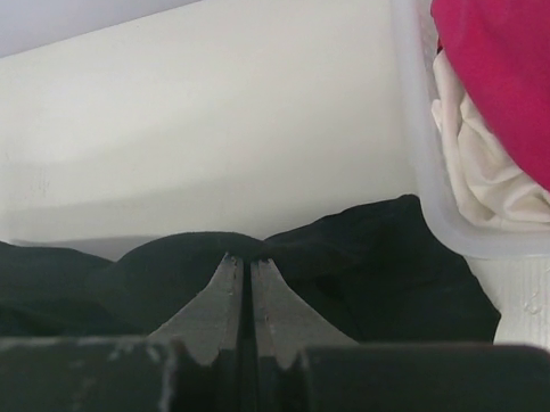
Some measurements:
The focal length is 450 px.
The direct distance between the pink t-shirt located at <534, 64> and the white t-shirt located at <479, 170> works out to 68 millimeters.
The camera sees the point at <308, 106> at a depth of 452 millimeters.
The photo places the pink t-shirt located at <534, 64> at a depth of 248 millimeters.
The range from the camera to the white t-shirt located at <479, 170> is 287 millimeters.
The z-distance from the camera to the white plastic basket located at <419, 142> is 295 millimeters.
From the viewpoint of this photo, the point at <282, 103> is 465 millimeters away.
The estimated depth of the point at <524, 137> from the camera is 256 millimeters.
